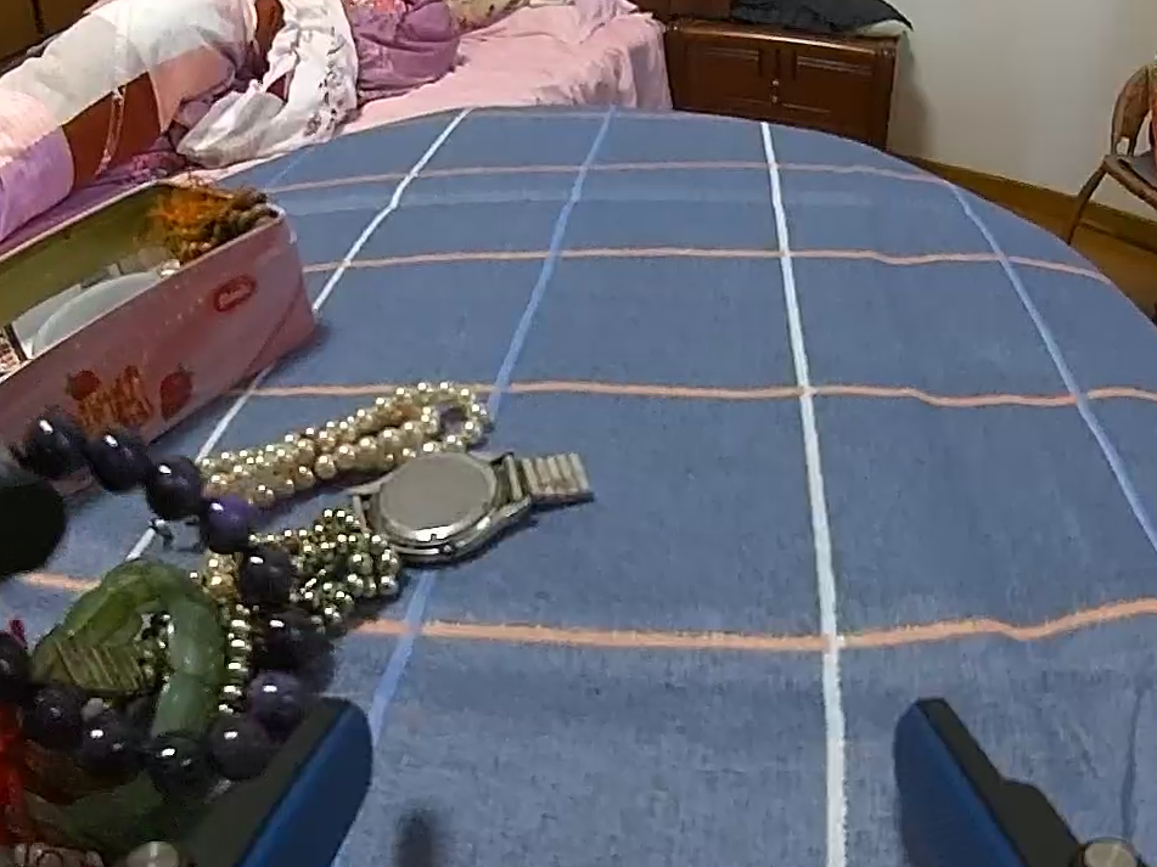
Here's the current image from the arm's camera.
Question: Would it be wrong to deny that the silver watch at [441, 507] is to the left of the nightstand at [724, 68], from the camera's perspective?
Answer: yes

Question: If the items were listed from top to bottom as they appear in the image, would the silver watch at [441, 507] come before the nightstand at [724, 68]?
Answer: no

Question: Gust hitting the box at [218, 315] on its outward-facing side: would it move right or left in the photo?
Answer: right

Question: After rotating this photo by 180 degrees, is the nightstand at [724, 68] to the right or left of the silver watch at [441, 507]?
Answer: left

Question: If you ran a tape measure from the lens to each object, which of the nightstand at [724, 68] or the silver watch at [441, 507] would give the smaller reading?
Answer: the silver watch

Question: If you spun the picture half a turn, which of the nightstand at [724, 68] or the silver watch at [441, 507] would sit lower in the frame?
Answer: the nightstand

